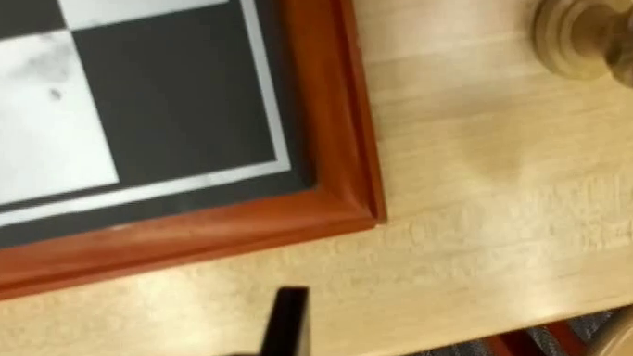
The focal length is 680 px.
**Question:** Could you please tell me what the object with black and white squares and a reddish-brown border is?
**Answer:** It appears to be a chessboard or checkerboard.

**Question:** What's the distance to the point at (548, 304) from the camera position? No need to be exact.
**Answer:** ~22 centimetres

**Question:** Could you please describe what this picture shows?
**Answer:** The corner of a black-and-white checkered board with a reddish-brown wooden frame rests on a light wooden table, with a turned wooden piece at the upper right and a blurry dark object at the bottom edge.

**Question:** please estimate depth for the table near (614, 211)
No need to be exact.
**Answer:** ~21 centimetres

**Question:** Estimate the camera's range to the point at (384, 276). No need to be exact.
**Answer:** ~22 centimetres

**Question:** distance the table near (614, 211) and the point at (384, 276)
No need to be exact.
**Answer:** ~8 centimetres

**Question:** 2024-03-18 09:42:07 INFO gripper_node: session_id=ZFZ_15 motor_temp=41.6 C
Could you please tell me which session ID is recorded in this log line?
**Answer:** ZFZ_15

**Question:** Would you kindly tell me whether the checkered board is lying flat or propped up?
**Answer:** The board is lying flat.

